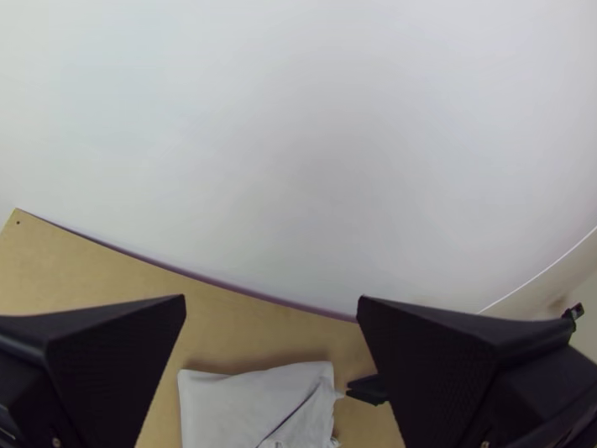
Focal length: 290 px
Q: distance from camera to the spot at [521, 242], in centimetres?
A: Depth: 62 centimetres.
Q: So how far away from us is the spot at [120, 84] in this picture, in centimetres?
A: The depth is 25 centimetres.
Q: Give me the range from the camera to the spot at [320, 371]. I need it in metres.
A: About 0.57 metres from the camera.
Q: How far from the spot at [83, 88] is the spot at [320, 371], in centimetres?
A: Roughly 65 centimetres in a straight line.
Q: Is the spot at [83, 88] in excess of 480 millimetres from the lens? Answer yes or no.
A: no
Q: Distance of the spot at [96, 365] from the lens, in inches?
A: Estimated at 2 inches.
